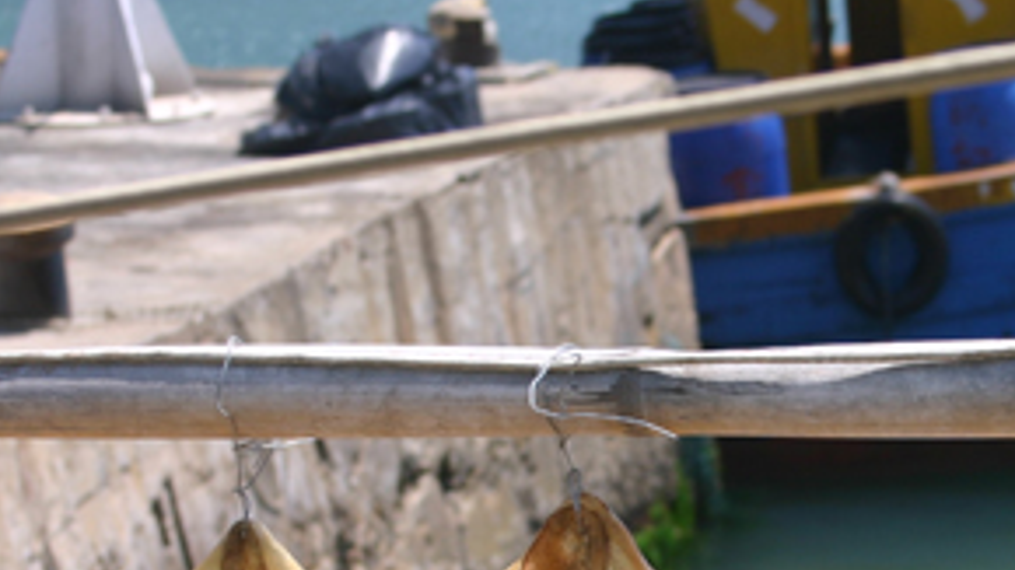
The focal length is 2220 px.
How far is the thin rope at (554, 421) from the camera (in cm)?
172.4
